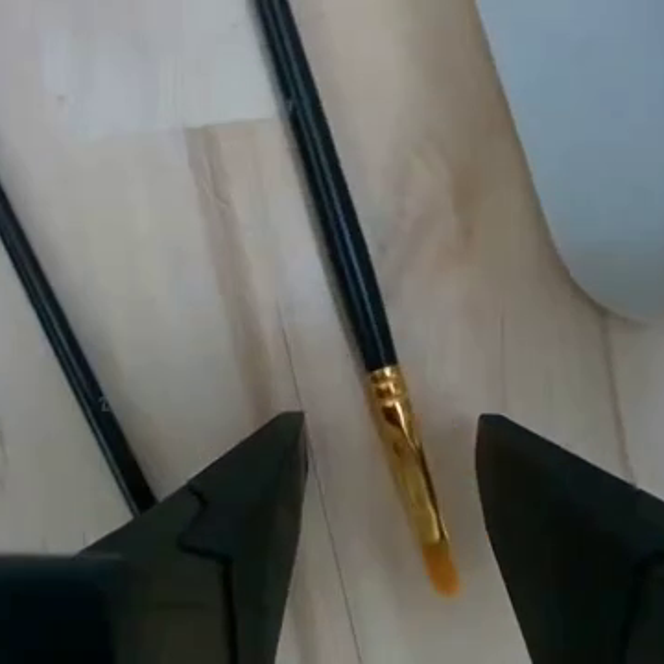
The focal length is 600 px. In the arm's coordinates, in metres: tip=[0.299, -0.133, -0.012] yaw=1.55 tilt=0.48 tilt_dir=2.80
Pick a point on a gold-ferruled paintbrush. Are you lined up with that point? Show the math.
Gold-ferruled paintbrush: pixel (362, 323)
Where the gripper would land: (391, 436)
Error right in the image ≈ -0.006 m
Error up in the image ≈ 0.021 m
Image right, in the arm's axes = (cos(yaw), sin(yaw)) = (cos(1.55), sin(1.55)) = (0.021, 1.000)
Image up, in the arm's axes = (-sin(yaw), cos(yaw)) = (-1.000, 0.021)
Move = error right × image right + error up × image up = -0.006 × (0.021, 1.000) + 0.021 × (-1.000, 0.021) = (-0.021, -0.006) m
Goal = tip + move = (0.299, -0.133) + (-0.021, -0.006) = (0.278, -0.139) m
Distance to move = √((-0.021)² + (-0.006)²) = 0.022 m
Lined up (within 0.02 m)? 0.022 ≥ 0.02, so no
